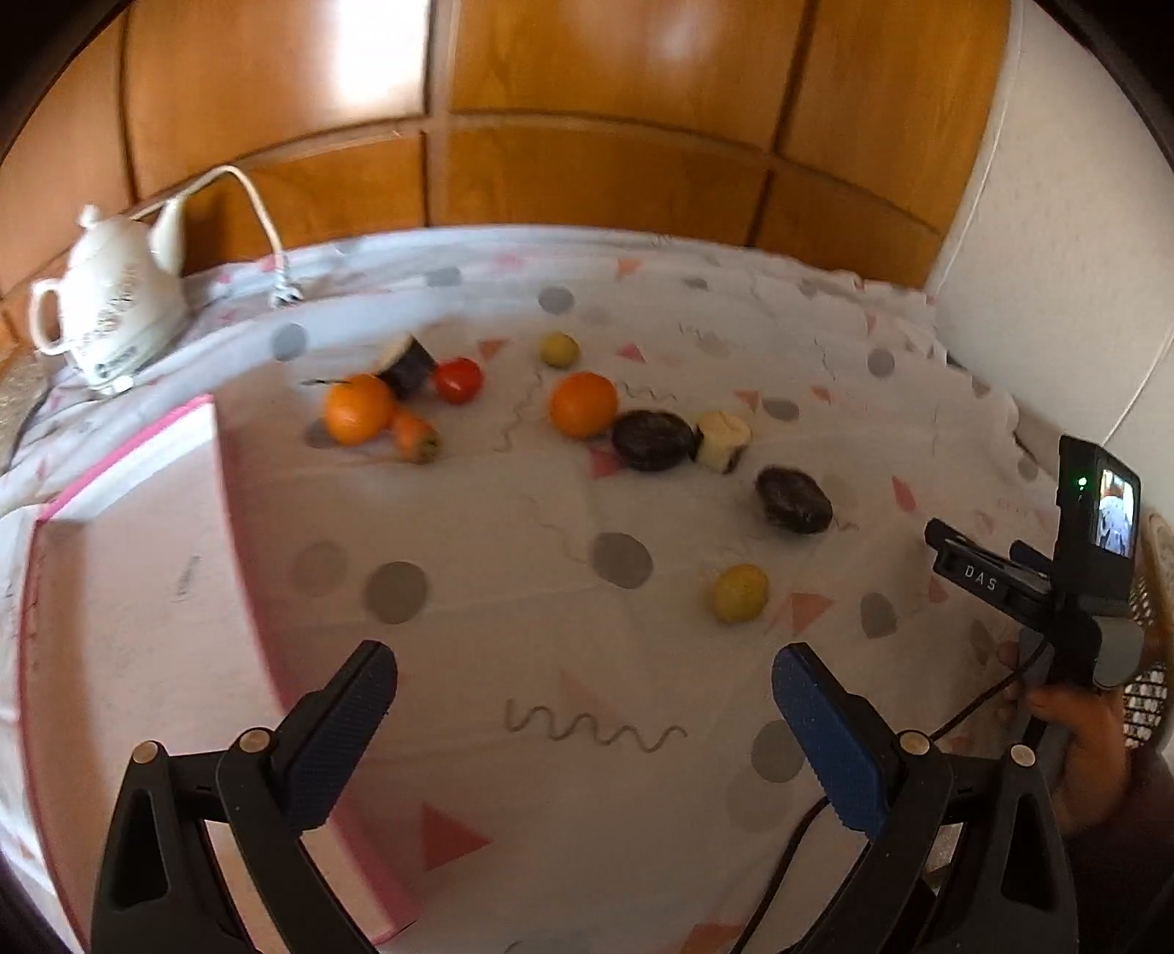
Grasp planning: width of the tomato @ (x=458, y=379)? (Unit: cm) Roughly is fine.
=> 3 cm
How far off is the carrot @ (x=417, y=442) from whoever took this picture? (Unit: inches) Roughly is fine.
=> 9 in
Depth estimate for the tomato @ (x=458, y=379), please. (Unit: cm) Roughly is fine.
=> 25 cm
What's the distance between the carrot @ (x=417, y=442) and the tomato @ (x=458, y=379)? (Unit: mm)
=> 55 mm
